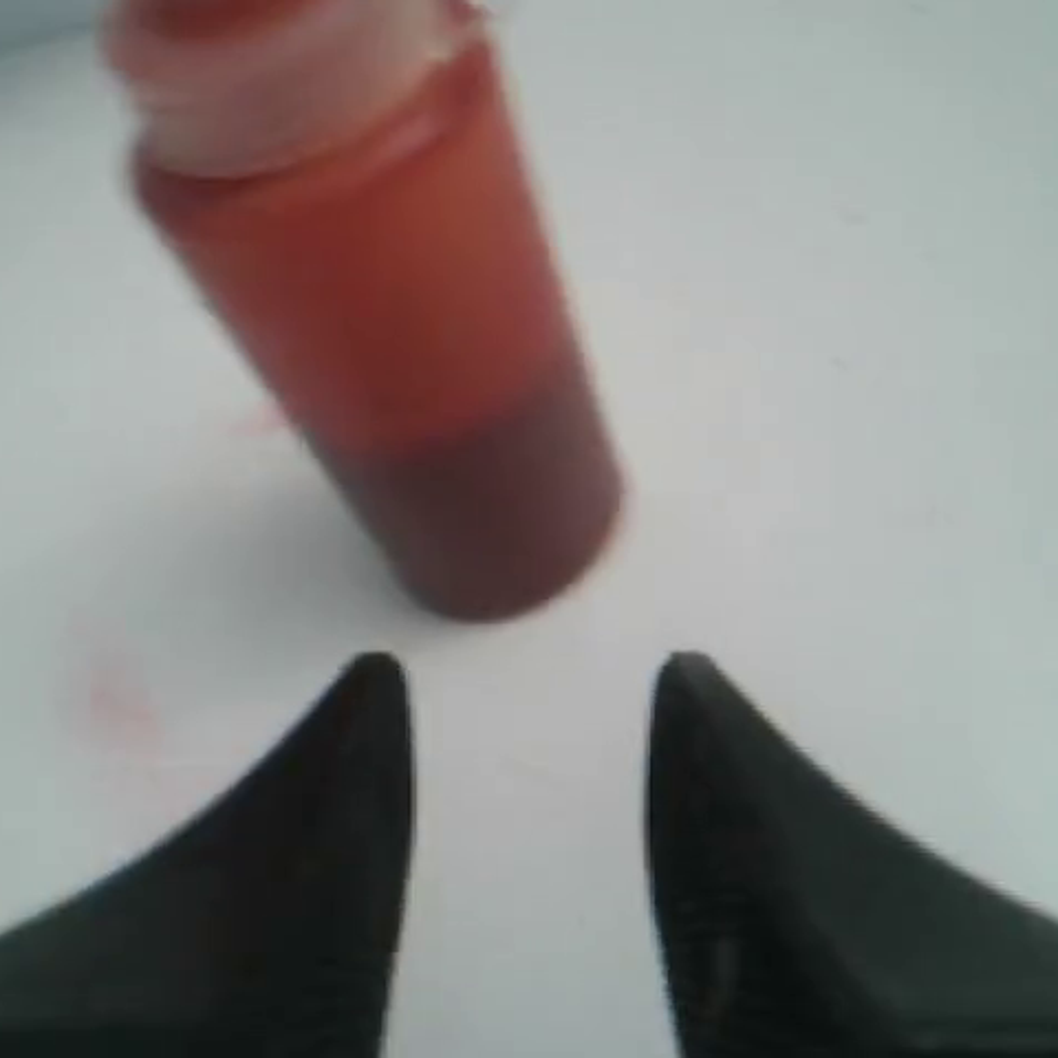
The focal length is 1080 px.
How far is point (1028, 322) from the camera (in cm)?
30.5
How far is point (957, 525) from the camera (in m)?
0.28
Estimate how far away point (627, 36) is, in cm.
44.6
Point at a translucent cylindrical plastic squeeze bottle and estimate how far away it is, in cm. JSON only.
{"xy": [333, 177], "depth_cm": 18.2}
